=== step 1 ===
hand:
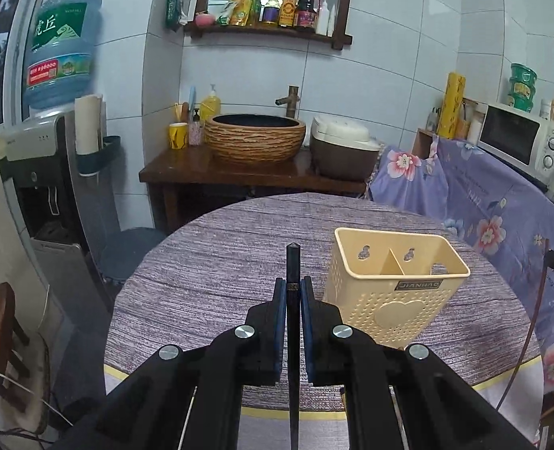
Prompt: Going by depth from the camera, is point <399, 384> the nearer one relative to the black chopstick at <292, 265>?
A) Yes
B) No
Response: A)

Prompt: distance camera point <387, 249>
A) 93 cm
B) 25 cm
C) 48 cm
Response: B)

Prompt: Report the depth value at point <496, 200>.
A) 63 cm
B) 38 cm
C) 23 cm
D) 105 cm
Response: A)

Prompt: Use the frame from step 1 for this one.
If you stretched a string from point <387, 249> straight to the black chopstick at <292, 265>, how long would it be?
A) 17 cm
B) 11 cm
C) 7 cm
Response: A)

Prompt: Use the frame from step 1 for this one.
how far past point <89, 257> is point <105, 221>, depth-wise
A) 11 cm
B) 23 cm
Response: A)

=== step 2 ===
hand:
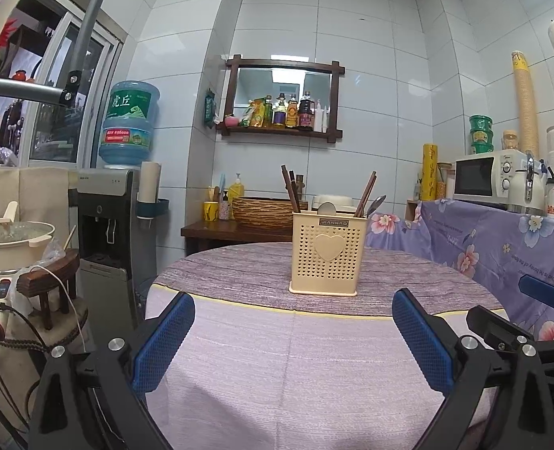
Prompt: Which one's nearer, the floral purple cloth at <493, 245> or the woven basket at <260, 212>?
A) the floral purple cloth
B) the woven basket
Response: A)

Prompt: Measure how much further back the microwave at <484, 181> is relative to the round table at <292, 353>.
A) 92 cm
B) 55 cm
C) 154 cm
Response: B)

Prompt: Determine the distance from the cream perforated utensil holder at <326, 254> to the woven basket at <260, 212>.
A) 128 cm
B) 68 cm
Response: B)

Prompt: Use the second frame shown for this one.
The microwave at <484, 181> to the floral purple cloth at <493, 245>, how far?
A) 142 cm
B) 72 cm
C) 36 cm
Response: C)

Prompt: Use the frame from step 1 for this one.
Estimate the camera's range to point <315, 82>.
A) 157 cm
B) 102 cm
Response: B)

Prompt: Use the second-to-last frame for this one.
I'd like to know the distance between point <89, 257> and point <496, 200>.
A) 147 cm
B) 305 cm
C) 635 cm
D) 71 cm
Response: A)

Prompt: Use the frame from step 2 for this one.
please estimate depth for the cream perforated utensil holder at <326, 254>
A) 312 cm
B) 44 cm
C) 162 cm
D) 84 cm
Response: B)

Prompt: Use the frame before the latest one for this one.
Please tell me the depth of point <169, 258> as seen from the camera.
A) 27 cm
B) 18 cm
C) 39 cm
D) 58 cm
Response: C)

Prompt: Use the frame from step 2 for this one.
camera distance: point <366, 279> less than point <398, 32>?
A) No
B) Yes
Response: B)

